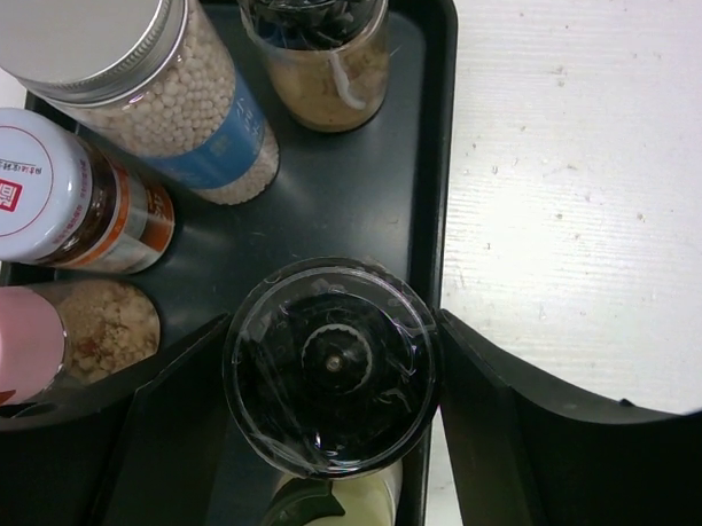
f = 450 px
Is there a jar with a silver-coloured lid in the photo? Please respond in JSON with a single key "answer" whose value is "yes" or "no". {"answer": "yes"}
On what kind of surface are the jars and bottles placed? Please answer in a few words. A dark tray
Pixel (182, 42) is how far from the camera (centimeters)? Leave out the unit. 13.3
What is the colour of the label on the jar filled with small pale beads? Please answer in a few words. Blue
Tell me the distance from the viewpoint to the white-lidded brown jar at (32, 191). (Unit: centimeters) Leave out the unit. 17.3
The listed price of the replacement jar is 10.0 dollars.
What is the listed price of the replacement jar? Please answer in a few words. 10.0 dollars
How much distance separates the camera from the cream bottle at (330, 511) (centimeters)? Leave out the unit. 14.6
The black-topped bottle at (319, 42) and the spot at (330, 363): which one is nearer to the camera? spot at (330, 363)
